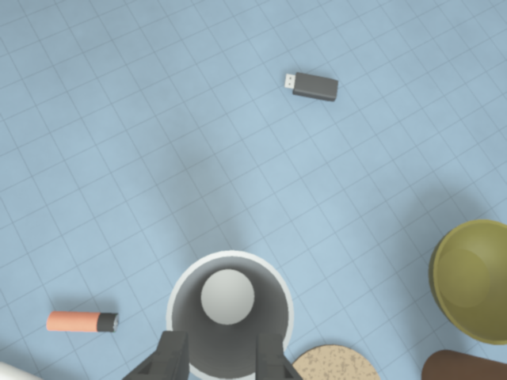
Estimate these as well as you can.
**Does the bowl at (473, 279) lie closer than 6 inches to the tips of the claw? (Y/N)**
N

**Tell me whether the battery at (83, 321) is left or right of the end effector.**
left

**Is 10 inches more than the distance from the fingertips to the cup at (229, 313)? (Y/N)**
Y

